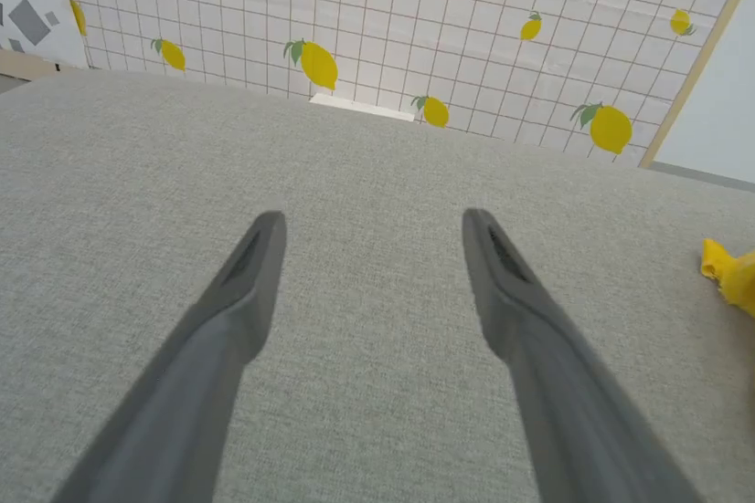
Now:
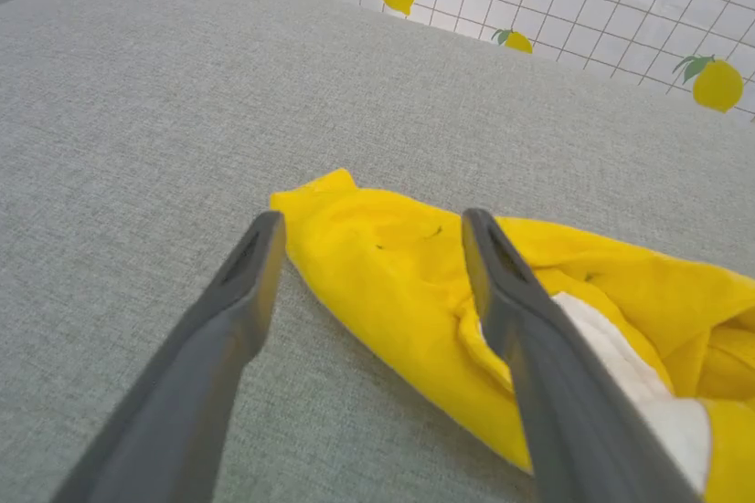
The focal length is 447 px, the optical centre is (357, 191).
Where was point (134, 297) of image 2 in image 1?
[77, 381]
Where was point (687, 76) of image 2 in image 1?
[583, 122]
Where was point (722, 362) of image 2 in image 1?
hidden
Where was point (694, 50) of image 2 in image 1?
[584, 100]
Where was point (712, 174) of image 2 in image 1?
[573, 215]
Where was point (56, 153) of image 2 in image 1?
[0, 262]
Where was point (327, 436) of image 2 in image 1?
[247, 477]
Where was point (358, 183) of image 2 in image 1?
hidden
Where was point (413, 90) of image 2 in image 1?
[321, 171]
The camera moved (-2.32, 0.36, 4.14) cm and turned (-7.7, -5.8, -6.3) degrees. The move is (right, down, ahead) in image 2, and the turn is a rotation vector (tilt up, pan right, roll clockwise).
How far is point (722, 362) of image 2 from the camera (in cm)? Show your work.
Match in image 1: hidden, so can't triangulate
Depth by eye ≈ 13.1 cm
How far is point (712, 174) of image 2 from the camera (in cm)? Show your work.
Match in image 1: (573, 215)
Lens distortion: too large to triangulate
Depth by eye ≈ 24.6 cm
